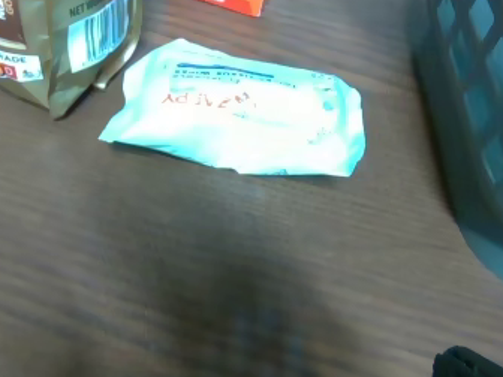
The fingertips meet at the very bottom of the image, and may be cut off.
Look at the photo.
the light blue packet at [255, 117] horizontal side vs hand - Right
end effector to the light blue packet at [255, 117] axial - 6 in
